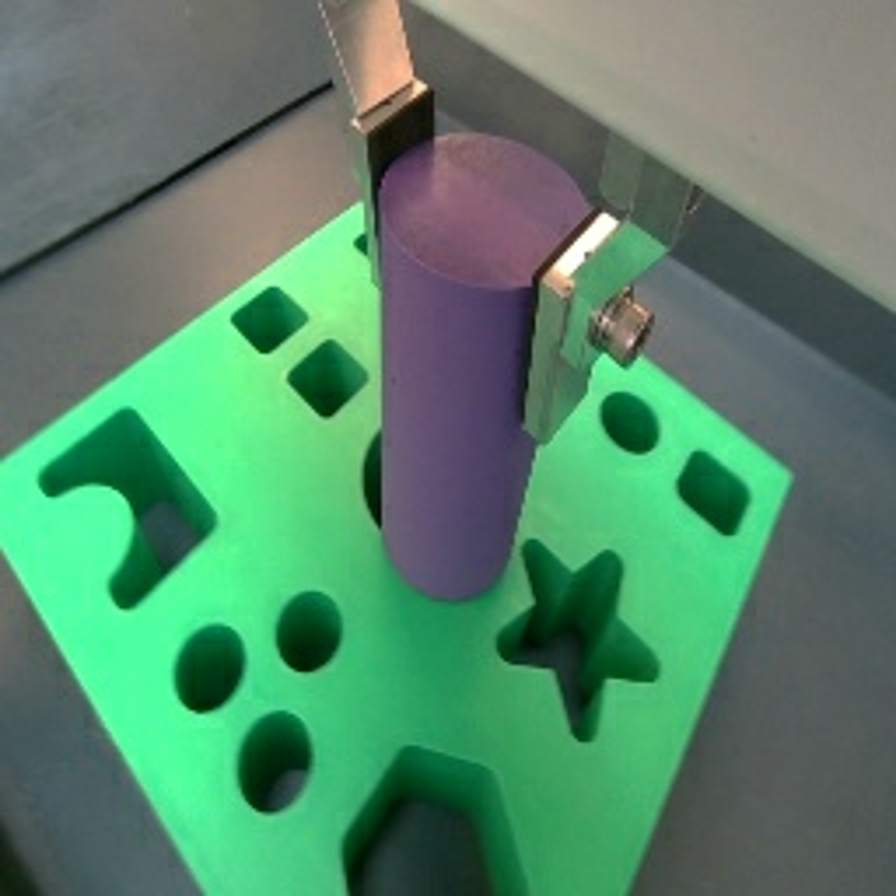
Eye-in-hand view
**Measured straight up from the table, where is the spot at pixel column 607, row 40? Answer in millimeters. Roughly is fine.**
191

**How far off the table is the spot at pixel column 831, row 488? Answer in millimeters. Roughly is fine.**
0

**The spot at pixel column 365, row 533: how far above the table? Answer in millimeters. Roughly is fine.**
50

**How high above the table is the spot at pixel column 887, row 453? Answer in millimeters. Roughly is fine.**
0

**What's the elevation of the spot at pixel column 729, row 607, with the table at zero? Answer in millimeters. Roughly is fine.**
49

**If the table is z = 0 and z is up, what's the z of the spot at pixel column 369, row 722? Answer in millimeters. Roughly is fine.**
50

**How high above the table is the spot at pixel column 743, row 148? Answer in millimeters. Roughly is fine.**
189

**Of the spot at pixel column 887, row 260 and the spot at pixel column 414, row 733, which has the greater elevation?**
spot at pixel column 887, row 260

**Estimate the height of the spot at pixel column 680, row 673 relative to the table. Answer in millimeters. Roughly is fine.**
49

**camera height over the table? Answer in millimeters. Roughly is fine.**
221

